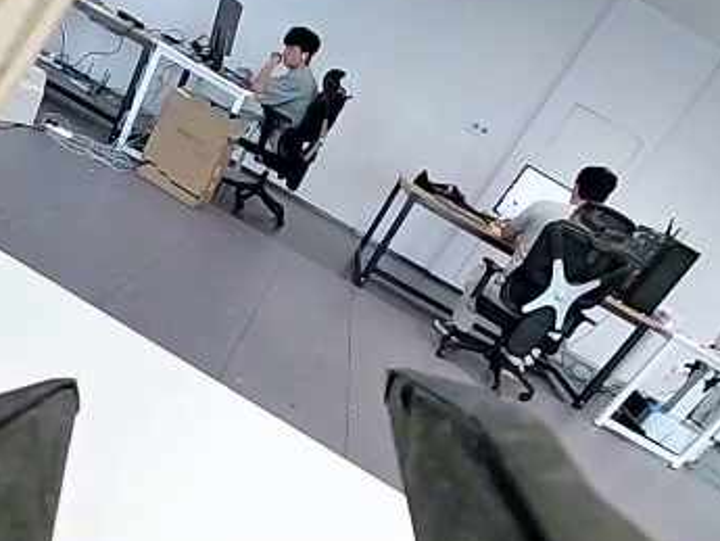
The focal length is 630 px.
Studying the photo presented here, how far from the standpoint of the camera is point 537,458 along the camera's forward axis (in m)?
0.07

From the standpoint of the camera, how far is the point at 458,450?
0.08 metres

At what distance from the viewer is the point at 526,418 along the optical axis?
7.8cm

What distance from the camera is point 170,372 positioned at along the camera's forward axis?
38.0 cm

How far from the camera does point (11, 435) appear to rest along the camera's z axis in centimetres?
7.0

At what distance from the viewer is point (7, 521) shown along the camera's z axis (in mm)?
68

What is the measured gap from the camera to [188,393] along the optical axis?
1.219 ft
